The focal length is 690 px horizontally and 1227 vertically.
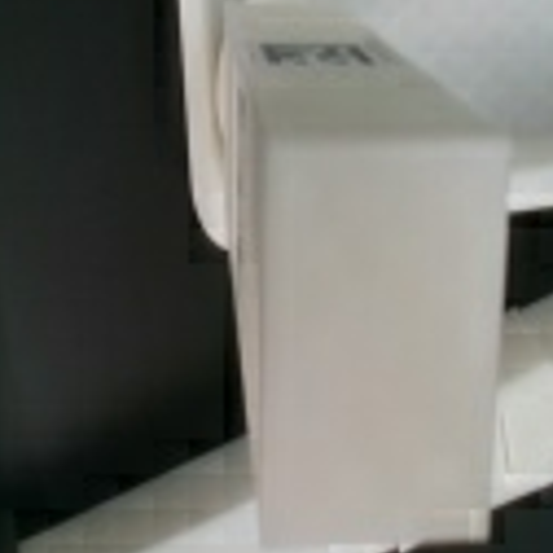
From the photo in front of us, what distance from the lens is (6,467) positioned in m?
0.248

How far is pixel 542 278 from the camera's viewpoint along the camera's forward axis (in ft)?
0.774

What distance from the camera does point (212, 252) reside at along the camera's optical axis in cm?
23.5

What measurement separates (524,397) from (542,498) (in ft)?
0.160

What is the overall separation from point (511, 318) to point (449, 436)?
0.159m

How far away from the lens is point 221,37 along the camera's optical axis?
21.9 centimetres

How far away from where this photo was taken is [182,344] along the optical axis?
0.788 feet

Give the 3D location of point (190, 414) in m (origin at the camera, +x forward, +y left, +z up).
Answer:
(0.244, 0.030, -0.027)

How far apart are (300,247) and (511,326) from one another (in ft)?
0.553

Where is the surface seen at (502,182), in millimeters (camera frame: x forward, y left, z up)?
(82, -27, 6)

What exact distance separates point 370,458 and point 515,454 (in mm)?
142

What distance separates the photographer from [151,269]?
0.236 meters

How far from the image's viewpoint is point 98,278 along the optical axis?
23.6 centimetres

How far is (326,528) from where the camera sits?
8.8 centimetres

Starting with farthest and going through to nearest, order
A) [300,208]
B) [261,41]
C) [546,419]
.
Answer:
1. [546,419]
2. [261,41]
3. [300,208]

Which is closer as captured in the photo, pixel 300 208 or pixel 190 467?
pixel 300 208

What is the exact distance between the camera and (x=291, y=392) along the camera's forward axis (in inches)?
3.33

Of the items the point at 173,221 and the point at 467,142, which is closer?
the point at 467,142

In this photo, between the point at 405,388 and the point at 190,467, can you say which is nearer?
the point at 405,388

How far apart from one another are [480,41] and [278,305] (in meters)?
0.159

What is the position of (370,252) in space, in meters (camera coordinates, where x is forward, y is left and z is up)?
(0.082, -0.011, 0.002)

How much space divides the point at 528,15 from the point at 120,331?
14.7 centimetres

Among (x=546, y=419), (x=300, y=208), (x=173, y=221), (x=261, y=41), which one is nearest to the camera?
(x=300, y=208)
